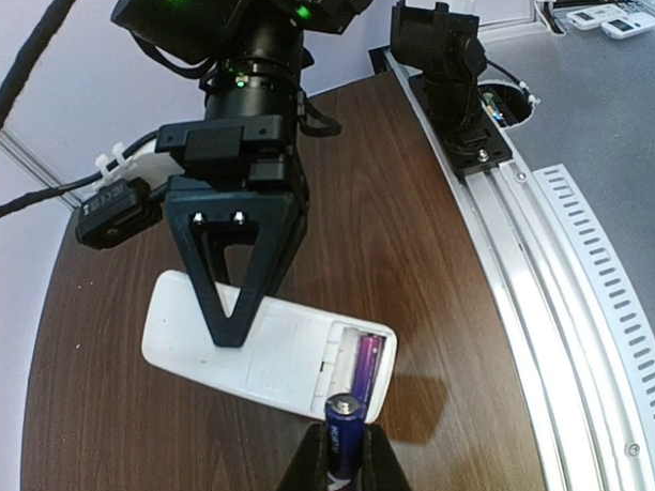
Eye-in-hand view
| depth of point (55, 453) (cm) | 35 |
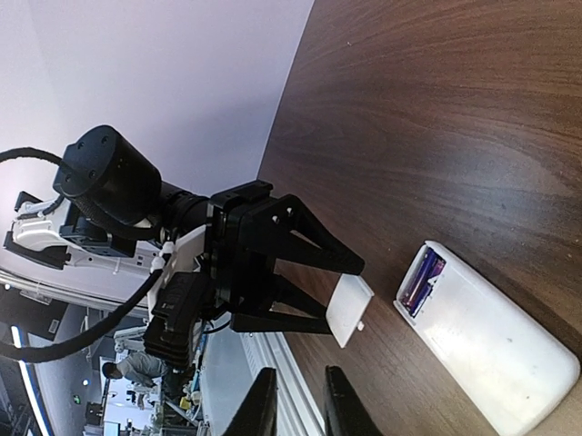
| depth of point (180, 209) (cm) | 22 |
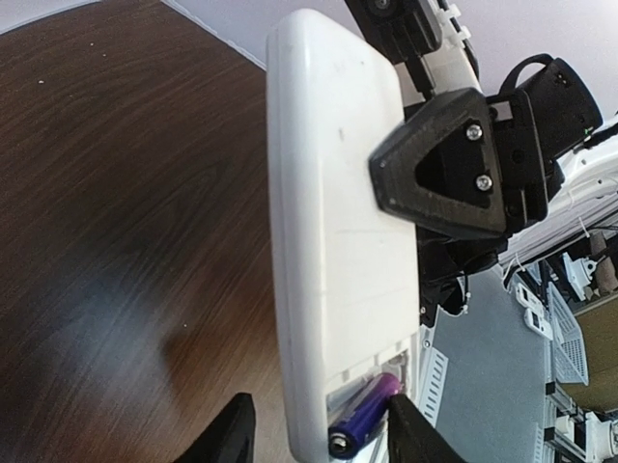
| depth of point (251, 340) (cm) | 29 |
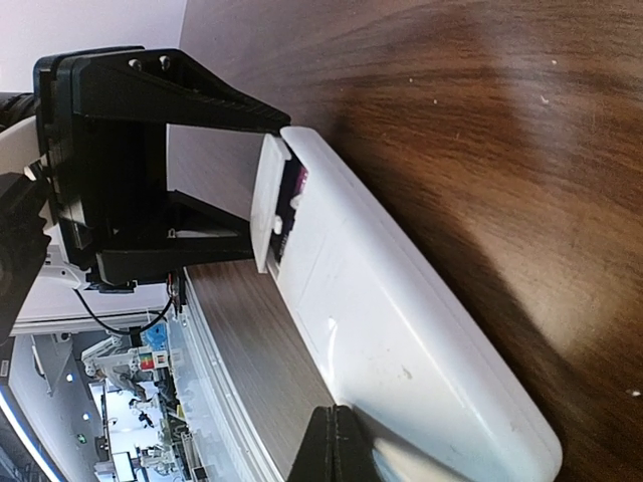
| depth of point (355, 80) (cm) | 11 |
